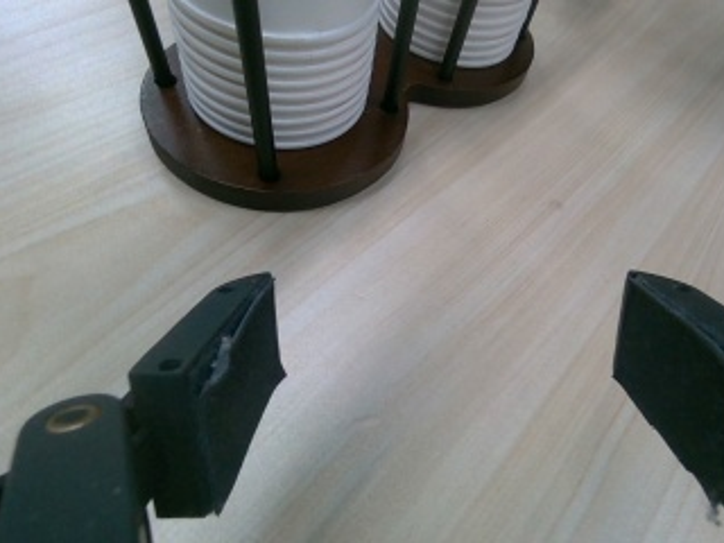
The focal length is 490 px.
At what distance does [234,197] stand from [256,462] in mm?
93

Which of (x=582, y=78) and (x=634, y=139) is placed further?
(x=582, y=78)

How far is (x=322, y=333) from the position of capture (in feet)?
0.536

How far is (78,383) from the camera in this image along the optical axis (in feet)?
0.479

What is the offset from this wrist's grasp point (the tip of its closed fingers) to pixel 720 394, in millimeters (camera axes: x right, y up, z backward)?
(32, -10, 47)

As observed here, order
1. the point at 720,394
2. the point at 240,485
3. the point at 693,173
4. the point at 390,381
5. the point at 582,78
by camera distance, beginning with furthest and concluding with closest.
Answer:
the point at 582,78
the point at 693,173
the point at 390,381
the point at 240,485
the point at 720,394

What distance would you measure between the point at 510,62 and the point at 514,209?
8.9 centimetres

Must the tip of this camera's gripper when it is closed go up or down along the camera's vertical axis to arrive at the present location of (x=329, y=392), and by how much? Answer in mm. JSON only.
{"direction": "down", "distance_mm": 30}

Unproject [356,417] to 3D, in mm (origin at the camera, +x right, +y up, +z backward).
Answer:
(-1, -44, -149)

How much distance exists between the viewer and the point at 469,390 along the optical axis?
0.158 meters

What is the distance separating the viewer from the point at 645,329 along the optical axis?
8.4cm

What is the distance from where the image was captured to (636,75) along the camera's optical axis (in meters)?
0.275

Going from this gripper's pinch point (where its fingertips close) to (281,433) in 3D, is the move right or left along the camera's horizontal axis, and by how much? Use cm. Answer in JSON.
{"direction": "left", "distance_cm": 4.2}

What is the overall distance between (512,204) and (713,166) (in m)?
0.125

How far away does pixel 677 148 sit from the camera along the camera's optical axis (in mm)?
243

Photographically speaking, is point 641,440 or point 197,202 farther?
point 197,202

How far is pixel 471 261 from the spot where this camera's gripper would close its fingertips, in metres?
0.079

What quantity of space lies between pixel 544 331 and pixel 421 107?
0.122 meters

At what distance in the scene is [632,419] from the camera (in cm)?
15.8

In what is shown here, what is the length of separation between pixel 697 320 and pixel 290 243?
135 millimetres

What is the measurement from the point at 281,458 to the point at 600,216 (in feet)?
0.539

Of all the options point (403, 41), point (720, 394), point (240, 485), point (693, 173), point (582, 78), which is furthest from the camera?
point (582, 78)

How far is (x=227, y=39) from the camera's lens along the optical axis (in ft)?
0.512

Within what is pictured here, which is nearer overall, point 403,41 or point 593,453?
point 593,453

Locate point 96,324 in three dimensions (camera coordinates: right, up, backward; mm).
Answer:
(-81, -16, -156)

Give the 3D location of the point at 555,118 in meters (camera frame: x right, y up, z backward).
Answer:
(0.099, 0.078, -0.242)

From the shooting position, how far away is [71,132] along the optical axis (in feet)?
0.646
